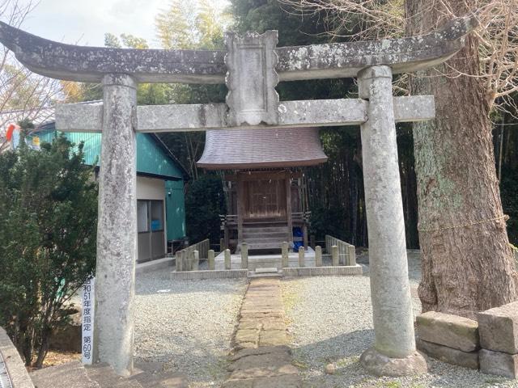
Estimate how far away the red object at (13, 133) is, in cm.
639.8
